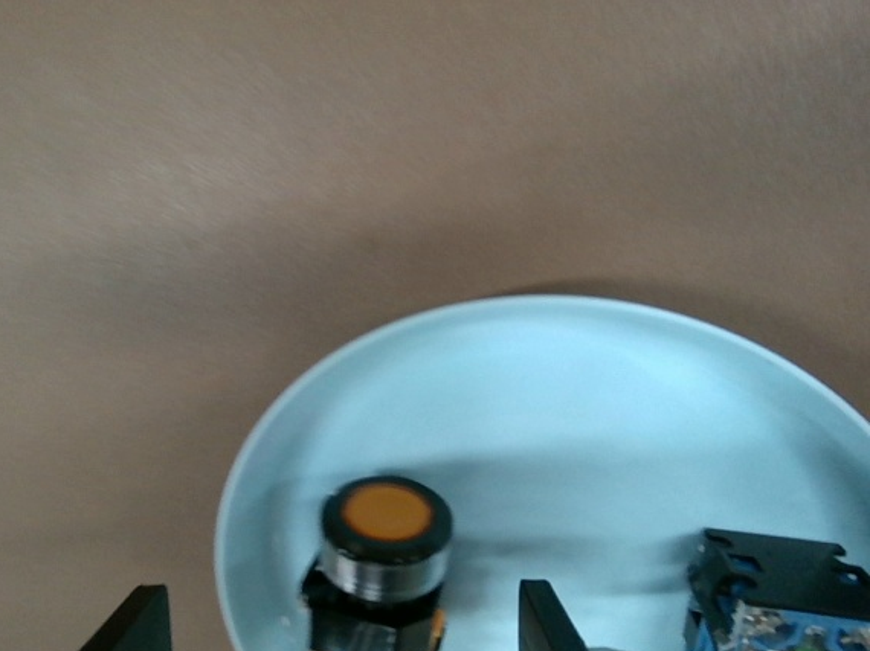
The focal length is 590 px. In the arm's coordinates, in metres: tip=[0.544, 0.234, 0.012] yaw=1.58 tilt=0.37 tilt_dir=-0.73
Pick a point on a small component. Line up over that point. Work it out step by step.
Small component: pixel (373, 583)
Spot straight below the gripper: (349, 595)
Error right in the picture ≈ 0.010 m
Error up in the picture ≈ 0.015 m
Picture right, in the arm's axes = (cos(yaw), sin(yaw)) = (cos(1.58), sin(1.58)) = (-0.009, 1.000)
Picture up, in the arm's axes = (-sin(yaw), cos(yaw)) = (-1.000, -0.009)
Move = error right · picture right + error up · picture up = 0.010 · (-0.009, 1.000) + 0.015 · (-1.000, -0.009) = (-0.015, 0.010) m
Target = tip + move = (0.544, 0.234) + (-0.015, 0.010) = (0.529, 0.244) m
Length of the move = √((-0.015)² + 0.010²) = 0.018 m
Already lined up (within 0.02 m)? 0.018 < 0.02, so yes
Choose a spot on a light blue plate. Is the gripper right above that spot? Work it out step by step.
Light blue plate: pixel (586, 430)
Spot straight below the gripper: (349, 595)
Error right in the picture ≈ 0.059 m
Error up in the picture ≈ 0.048 m
Picture right, in the arm's axes = (cos(yaw), sin(yaw)) = (cos(1.58), sin(1.58)) = (-0.009, 1.000)
Picture up, in the arm's axes = (-sin(yaw), cos(yaw)) = (-1.000, -0.009)
Move = error right · picture right + error up · picture up = 0.059 · (-0.009, 1.000) + 0.048 · (-1.000, -0.009) = (-0.049, 0.059) m
Target = tip + move = (0.544, 0.234) + (-0.049, 0.059) = (0.495, 0.293) m
Length of the move = √((-0.049)² + 0.059²) = 0.077 m
Lined up (within 0.02 m)? 0.077 ≥ 0.02, so no
